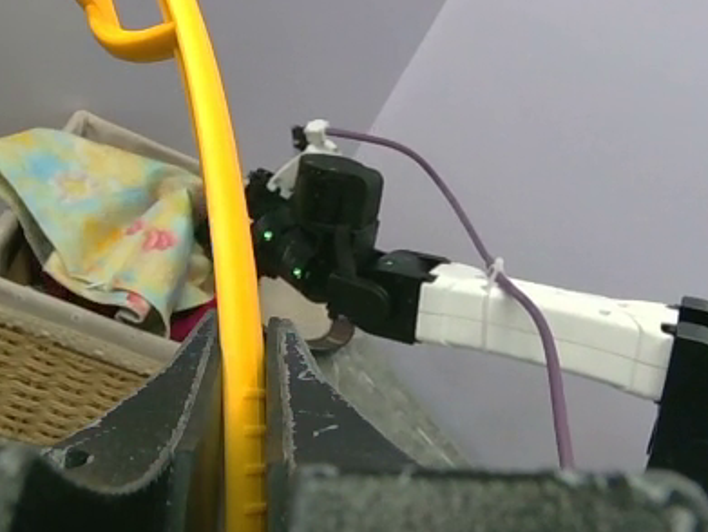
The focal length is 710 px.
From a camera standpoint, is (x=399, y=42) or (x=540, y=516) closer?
(x=540, y=516)

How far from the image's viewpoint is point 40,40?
0.717m

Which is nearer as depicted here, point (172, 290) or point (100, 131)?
point (172, 290)

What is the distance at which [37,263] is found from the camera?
65.9 cm

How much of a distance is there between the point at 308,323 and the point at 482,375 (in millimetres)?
255

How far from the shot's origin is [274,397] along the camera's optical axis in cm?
10.1

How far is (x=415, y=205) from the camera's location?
1084 millimetres

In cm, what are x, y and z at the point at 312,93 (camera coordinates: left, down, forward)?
(6.1, -24.8, 101.1)

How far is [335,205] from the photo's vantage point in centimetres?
58.4

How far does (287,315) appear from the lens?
1.017 meters

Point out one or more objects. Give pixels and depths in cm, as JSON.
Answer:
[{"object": "skirt", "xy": [96, 216], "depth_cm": 61.8}]

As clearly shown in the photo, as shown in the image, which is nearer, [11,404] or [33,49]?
[11,404]

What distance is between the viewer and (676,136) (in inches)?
33.61

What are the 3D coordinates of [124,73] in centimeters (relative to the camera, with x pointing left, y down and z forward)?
(27.1, -22.7, 80.6)

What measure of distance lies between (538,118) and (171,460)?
0.945m

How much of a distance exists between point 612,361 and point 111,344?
38.8 cm

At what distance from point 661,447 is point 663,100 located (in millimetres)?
508

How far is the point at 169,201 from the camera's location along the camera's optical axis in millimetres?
642
